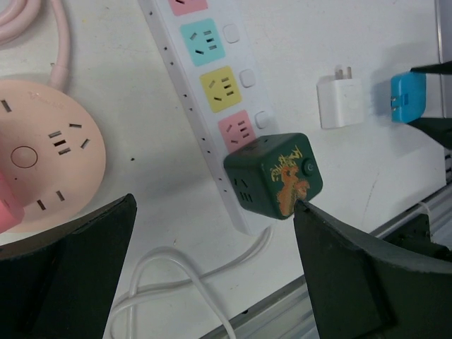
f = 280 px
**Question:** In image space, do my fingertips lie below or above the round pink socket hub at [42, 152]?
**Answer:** Below.

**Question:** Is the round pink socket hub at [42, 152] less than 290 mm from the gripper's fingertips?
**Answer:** Yes.

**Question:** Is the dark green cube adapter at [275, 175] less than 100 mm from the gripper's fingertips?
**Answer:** Yes.

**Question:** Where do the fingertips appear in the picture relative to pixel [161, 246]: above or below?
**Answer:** Above.

